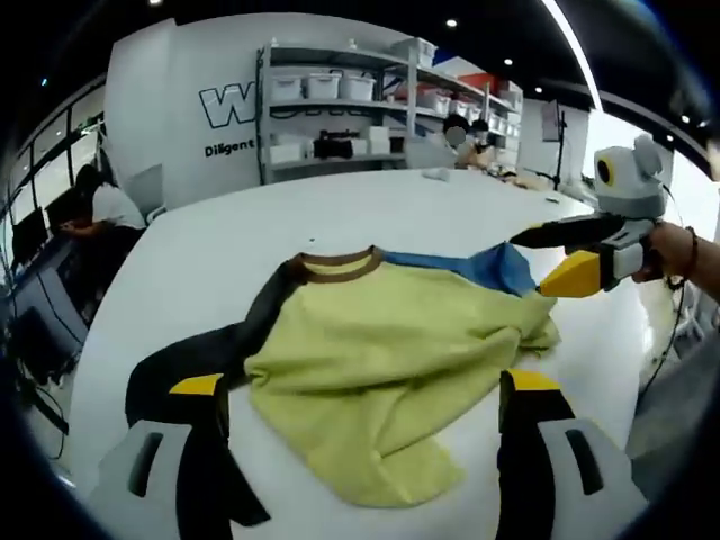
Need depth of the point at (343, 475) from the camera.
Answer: 0.12 metres.
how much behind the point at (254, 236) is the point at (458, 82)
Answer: 1.74 metres.
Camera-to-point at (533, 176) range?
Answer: 1.43 metres.
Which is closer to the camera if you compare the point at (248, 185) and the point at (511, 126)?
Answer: The point at (248, 185).
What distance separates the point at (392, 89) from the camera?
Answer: 2.45 metres.
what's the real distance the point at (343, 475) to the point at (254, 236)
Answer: 0.45 metres.
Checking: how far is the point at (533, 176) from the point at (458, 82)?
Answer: 1.85 metres.
